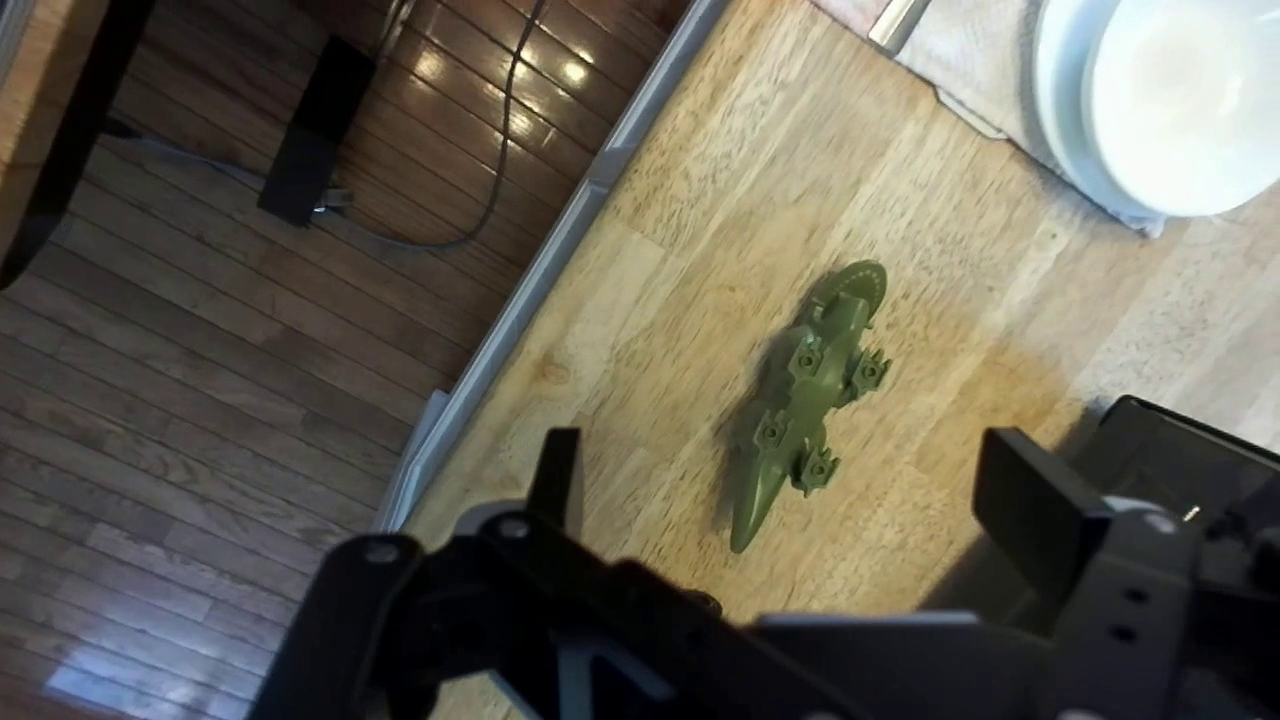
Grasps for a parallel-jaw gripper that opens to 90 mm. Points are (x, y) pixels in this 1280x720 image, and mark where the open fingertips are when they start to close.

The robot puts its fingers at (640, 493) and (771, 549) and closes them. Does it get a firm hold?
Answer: No

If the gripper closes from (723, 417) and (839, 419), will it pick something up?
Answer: Yes

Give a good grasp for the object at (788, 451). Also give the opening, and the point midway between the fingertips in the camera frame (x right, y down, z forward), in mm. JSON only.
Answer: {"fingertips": [[736, 384], [843, 423]], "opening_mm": 67, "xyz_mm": [78, 20, 391]}

